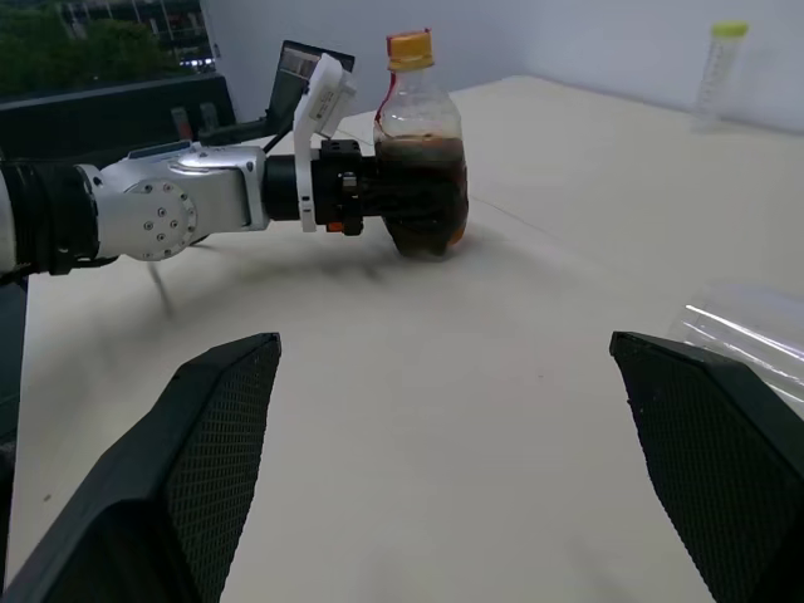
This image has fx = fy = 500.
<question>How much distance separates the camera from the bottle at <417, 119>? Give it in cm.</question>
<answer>about 36.6cm</answer>
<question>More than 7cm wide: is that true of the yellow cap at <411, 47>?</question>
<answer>no</answer>
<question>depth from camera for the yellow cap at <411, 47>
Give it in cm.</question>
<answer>about 34.6cm</answer>
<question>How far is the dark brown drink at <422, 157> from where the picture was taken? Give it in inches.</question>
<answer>about 14.6in</answer>
